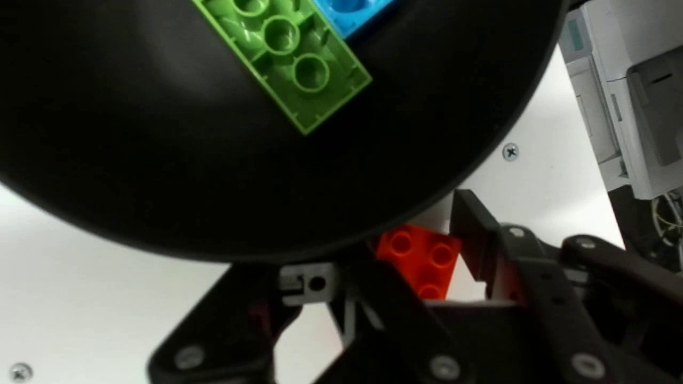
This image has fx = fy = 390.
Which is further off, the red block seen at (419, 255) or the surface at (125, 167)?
That would be the red block seen at (419, 255).
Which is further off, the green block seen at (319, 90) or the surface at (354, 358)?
That would be the green block seen at (319, 90).
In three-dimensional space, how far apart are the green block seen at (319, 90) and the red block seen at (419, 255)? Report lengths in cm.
It's about 7.1 centimeters.
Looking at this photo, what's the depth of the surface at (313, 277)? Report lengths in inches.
Around 4.6 inches.
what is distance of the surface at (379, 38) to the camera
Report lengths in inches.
About 6.1 inches.
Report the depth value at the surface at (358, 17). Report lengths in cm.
The surface at (358, 17) sits about 14.4 centimeters away.
